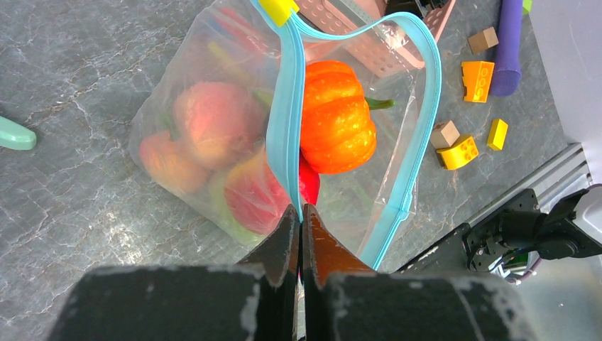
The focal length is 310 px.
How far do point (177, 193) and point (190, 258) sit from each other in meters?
0.073

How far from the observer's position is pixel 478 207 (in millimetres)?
521

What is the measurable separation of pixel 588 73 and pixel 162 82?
0.760 meters

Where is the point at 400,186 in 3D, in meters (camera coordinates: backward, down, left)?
(-0.208, 0.010, -0.064)

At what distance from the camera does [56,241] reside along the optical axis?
289 millimetres

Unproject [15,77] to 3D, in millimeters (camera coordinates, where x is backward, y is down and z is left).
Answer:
(-282, -87, 269)

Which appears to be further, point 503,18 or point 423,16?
point 503,18

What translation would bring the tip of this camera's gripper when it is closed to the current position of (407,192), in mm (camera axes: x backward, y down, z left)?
(-56, -4, -70)

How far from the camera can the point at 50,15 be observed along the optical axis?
29.4 cm

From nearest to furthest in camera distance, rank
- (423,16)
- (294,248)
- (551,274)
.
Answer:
(294,248)
(423,16)
(551,274)

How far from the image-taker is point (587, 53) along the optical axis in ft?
1.914

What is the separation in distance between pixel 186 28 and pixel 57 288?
29.5 cm

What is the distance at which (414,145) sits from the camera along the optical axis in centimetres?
21.0

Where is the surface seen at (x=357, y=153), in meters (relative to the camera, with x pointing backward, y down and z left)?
(-0.205, -0.012, -0.034)

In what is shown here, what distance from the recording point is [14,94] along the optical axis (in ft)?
0.922

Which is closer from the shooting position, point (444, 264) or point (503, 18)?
point (444, 264)

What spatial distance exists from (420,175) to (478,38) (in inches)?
10.28

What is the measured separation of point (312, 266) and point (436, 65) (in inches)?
6.68

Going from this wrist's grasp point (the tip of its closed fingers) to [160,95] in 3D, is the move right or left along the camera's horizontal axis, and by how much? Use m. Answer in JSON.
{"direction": "left", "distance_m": 0.151}

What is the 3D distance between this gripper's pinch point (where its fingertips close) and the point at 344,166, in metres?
0.070

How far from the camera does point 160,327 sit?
0.031 meters

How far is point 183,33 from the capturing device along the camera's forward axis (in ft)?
1.122

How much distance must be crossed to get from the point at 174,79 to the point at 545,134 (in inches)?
26.83

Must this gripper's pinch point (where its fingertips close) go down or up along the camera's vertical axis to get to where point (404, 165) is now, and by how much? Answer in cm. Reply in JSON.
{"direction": "up", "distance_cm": 2.3}

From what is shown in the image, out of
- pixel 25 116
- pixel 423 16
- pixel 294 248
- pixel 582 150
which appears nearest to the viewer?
pixel 294 248

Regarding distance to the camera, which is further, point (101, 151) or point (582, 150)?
point (582, 150)

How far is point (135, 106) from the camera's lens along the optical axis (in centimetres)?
32.0
